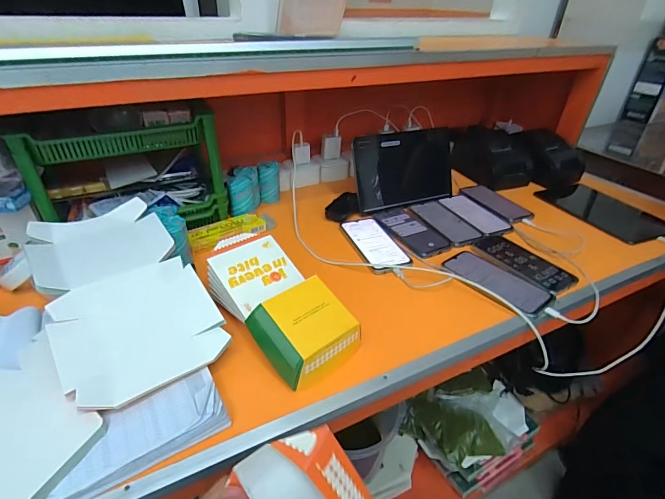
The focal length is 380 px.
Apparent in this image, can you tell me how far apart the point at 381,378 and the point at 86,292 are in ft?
1.284

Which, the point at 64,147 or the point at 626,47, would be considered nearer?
the point at 64,147

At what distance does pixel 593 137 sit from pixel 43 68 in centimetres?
192.3

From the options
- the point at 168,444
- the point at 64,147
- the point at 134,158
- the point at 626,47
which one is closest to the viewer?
the point at 168,444

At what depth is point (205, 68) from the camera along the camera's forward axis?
0.575 metres

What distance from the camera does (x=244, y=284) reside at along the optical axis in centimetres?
52.2

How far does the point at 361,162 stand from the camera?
31.25 inches

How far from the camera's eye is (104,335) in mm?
453

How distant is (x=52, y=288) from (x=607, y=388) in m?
1.285

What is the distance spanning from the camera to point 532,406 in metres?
1.067

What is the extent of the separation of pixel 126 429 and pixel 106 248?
10.61 inches

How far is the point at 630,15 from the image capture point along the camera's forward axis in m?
1.492

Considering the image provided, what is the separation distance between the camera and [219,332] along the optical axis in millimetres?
475

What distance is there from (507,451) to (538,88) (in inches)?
40.14

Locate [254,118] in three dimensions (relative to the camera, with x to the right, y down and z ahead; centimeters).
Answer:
(-19.3, -32.3, 93.5)

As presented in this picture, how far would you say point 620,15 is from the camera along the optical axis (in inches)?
59.82

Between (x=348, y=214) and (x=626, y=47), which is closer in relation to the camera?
(x=348, y=214)

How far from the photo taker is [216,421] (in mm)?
399

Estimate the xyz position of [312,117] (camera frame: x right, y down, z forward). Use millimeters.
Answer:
(-50, -324, 927)

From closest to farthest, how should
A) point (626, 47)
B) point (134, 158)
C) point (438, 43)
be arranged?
point (134, 158)
point (438, 43)
point (626, 47)

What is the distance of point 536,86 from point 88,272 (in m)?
1.231

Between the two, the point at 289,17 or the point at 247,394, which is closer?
the point at 247,394

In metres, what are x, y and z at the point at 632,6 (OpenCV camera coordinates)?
(1.170, -0.950, 1.479)
